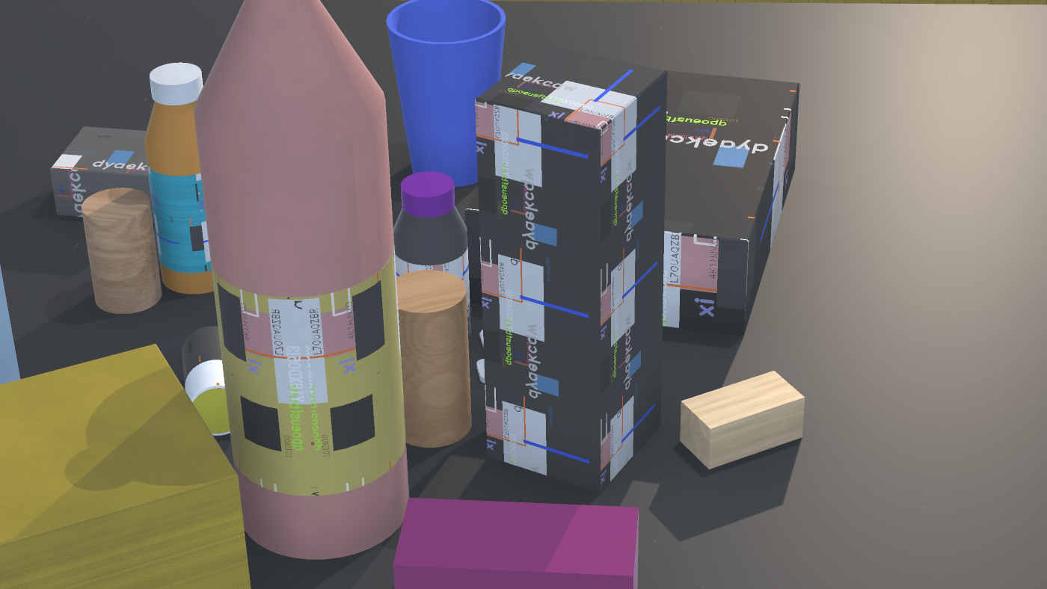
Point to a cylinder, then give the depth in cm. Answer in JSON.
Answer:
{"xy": [122, 250], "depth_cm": 122.5}

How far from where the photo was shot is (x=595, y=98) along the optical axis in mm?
1003

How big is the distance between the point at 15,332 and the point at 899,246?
0.54 meters

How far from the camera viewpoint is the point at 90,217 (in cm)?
121.8

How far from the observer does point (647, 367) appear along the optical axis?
3.614 feet

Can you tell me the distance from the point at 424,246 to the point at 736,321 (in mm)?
188

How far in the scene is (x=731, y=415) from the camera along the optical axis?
110.2 cm

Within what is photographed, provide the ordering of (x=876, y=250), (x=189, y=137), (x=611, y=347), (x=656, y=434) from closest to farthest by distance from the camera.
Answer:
(x=611, y=347)
(x=656, y=434)
(x=189, y=137)
(x=876, y=250)

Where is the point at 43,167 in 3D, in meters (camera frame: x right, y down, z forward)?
(-0.323, -0.085, 1.407)

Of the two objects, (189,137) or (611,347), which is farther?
(189,137)

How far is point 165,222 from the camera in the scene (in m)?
1.24

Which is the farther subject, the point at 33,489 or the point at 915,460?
the point at 915,460

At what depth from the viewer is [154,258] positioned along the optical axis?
1246mm

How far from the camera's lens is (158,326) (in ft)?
4.05

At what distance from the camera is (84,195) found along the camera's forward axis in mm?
1339

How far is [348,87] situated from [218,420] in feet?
0.88

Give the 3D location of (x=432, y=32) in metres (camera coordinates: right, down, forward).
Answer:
(-0.060, -0.173, 1.377)

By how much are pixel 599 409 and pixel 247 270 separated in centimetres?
20.4
